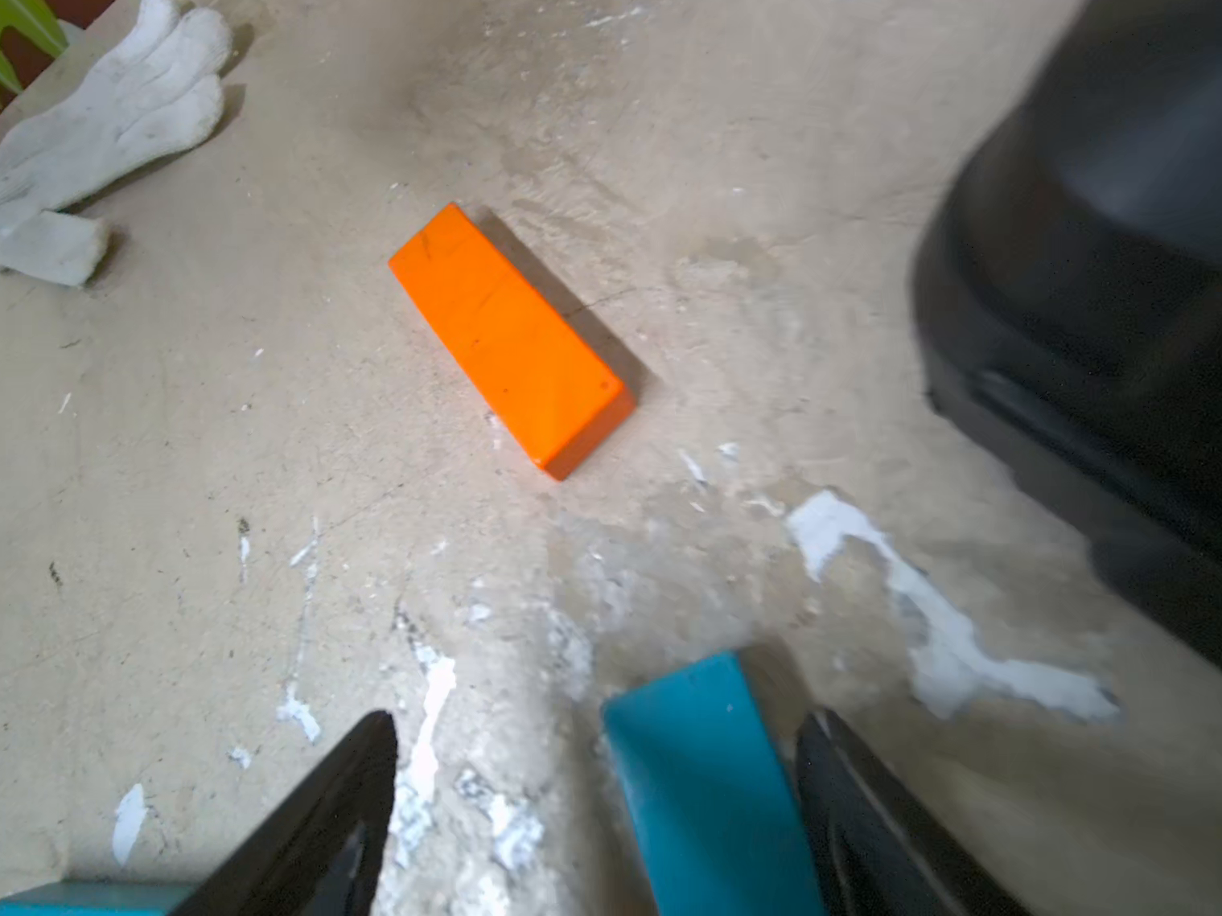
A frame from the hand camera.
Planning a pinch grasp: is the orange block near (541, 378) narrower than the 7 centimeters finger gap?
yep
What's the camera's distance to the orange block near (541, 378)? A rough figure will do.
It's 14 centimeters away.
In this picture, how far from the camera is the blue block near (707, 790)? A rough figure will do.
Depth: 10 centimeters.
How far apart, point to point, are the blue block near (707, 790) and the orange block near (541, 378)? A rough figure will do.
~9 centimeters
